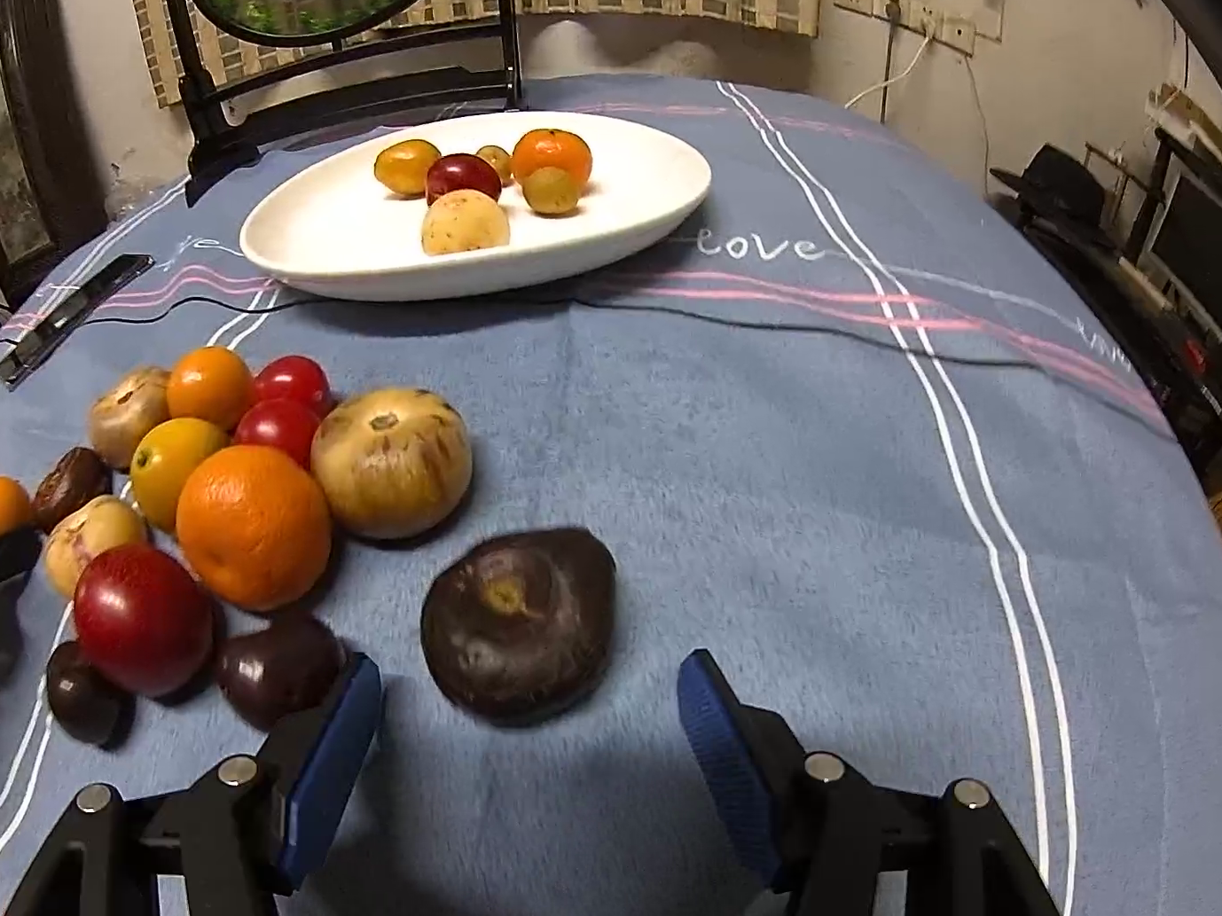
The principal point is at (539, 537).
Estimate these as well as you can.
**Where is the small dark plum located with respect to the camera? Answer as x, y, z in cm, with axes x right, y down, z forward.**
[-5.5, 3.3, 10.7]

